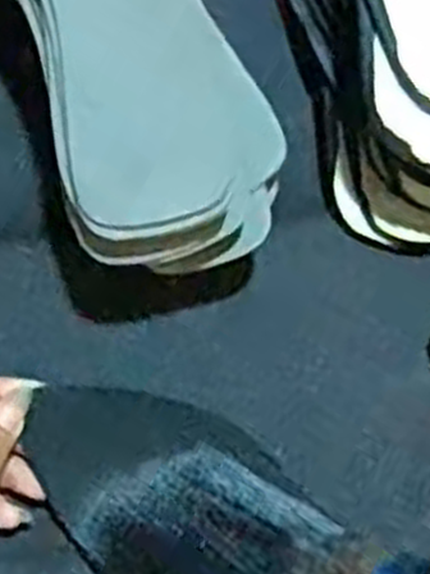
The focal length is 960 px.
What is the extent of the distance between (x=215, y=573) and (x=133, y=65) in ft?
0.655

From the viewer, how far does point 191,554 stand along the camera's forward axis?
0.388 meters

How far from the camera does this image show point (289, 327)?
0.425 meters

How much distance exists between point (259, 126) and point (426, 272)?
0.108m

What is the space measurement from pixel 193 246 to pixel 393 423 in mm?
119

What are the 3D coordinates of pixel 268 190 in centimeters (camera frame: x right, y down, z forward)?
(2.2, -4.0, 39.3)

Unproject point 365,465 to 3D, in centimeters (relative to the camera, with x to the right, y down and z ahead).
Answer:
(5.9, 7.0, 40.1)

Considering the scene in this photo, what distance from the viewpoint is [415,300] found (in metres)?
0.430

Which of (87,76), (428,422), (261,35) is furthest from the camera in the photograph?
(261,35)

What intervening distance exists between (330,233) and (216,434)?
4.23 inches

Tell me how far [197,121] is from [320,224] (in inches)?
3.75

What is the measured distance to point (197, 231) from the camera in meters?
0.349

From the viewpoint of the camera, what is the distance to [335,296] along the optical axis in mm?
432

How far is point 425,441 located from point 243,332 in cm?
8.5

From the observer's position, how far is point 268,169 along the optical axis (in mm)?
381

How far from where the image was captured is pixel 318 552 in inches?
15.22

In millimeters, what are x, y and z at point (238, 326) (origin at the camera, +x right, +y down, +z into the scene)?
(10, 16, 424)

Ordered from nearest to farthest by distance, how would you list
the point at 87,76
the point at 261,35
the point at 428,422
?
the point at 87,76
the point at 428,422
the point at 261,35

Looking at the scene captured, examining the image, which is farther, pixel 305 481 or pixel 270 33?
pixel 270 33

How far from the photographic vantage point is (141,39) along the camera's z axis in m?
0.378

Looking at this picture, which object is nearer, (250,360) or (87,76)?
(87,76)

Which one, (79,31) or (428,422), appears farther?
(428,422)

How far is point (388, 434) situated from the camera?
1.337 ft
